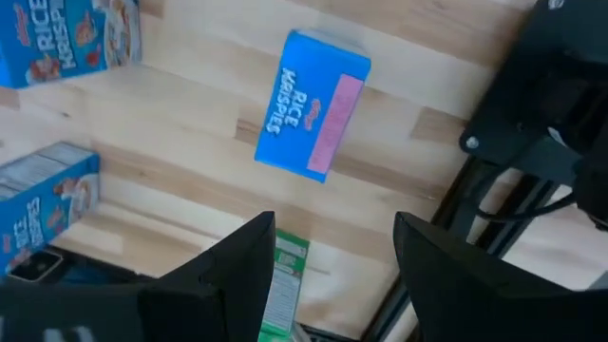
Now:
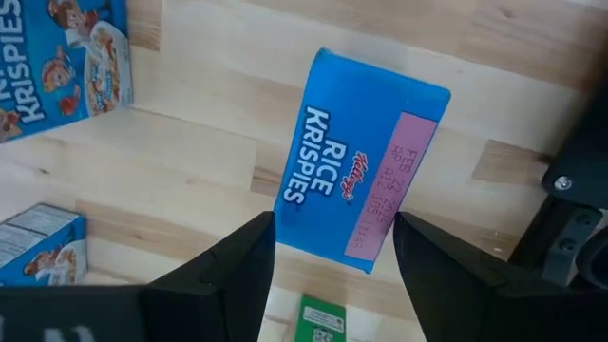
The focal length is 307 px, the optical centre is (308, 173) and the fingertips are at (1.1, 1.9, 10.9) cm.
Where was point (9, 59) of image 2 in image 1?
[54, 19]
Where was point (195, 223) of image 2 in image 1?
[190, 165]
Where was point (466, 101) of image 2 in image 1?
[405, 73]
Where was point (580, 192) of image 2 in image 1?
[487, 151]
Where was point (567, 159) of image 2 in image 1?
[477, 123]
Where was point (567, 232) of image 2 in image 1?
[475, 182]
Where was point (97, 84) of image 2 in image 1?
[114, 43]
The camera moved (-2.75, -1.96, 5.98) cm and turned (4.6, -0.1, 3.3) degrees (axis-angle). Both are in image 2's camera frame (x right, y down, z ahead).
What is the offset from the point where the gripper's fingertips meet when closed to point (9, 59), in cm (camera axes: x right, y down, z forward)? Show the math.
Match in image 1: (54, 19)
Lens distortion: small
Without the rotation = (54, 19) rotated by (-4.6, 0.1, -3.3) degrees = (56, 63)
Shift in x = 56 - 9 = 47 px
Pixels from centre = 56 - 308 = -252 px
Depth = (focal length × move right - pixels from centre × move ahead) / shift = (307 × (-2.75) - (-252) × 5.98) / 47 = (-844.25 - (-1506.96)) / 47 = 662.71 / 47 = 14.1 cm
Right of the camera ≈ -13.9 cm
Down from the camera ≈ -5.4 cm
Offset = (right, down, depth) - fingertips = (-13.9, -5.4, 14.1) - (1.1, 1.9, 10.9) = (-15.0, -7.3, 3.2) cm
Would the fingertips close on that exact spot? no
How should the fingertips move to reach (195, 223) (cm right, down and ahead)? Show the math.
Match in image 1: (190, 165)
Lens distortion: small
Without the rotation = (190, 165) rotated by (-4.6, 0.1, -3.3) degrees = (191, 196)
Shift in y = 196 - 223 = -27 px
Pixels from centre = 196 - 173 = 23 px
Depth = (focal length × move down - pixels from centre × move ahead) / shift = (307 × (-1.96) - 23 × 5.98) / (-27) = (-601.72 - 137.54) / (-27) = -739.26 / (-27) = 27.4 cm
Right of the camera = (x - centre x) × depth / focal length = (195 - 308) × 27.4 / 307 = -10.1 cm
Down from the camera = (y - centre y) × depth / focal length = (223 - 173) × 27.4 / 307 = 4.5 cm
Offset = (right, down, depth) - fingertips = (-10.1, 4.5, 27.4) - (1.1, 1.9, 10.9) = (-11.2, 2.6, 16.5) cm
Would the fingertips close on that exact spot? no
